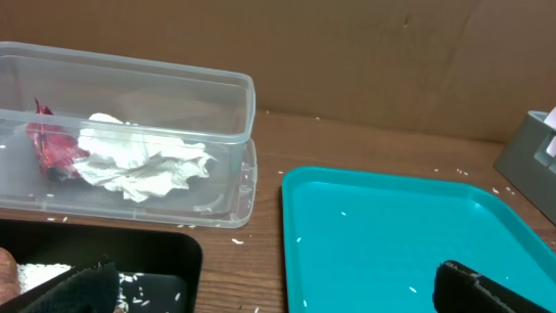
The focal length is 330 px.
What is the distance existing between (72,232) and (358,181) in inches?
12.79

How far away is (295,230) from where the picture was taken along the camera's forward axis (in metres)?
0.35

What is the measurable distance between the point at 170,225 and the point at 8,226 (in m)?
0.13

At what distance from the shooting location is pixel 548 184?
460mm

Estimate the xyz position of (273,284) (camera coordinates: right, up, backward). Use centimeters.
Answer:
(-0.4, -11.2, -28.9)

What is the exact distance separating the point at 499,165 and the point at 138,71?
57.8 cm

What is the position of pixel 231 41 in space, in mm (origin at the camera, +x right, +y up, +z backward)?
(-79, 196, -565)

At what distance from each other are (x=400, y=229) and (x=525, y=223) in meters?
0.20

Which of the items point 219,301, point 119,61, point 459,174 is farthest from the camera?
point 459,174

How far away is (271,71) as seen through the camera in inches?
23.24

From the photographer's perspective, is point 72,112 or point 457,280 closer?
point 457,280

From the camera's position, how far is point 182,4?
0.54 m

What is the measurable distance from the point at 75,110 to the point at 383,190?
0.43m

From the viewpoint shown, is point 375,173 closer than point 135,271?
No

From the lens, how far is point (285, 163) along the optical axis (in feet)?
1.54

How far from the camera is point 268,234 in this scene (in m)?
0.34

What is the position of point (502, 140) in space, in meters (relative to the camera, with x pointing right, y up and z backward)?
(0.452, 0.032, -0.662)

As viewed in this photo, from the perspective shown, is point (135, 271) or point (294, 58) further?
point (294, 58)

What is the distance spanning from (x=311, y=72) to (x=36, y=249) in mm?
471

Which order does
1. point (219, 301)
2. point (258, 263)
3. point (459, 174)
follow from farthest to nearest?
1. point (459, 174)
2. point (258, 263)
3. point (219, 301)

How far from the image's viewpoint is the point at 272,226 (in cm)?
35.3

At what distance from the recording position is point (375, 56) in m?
0.58

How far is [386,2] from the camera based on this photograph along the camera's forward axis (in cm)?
53.0
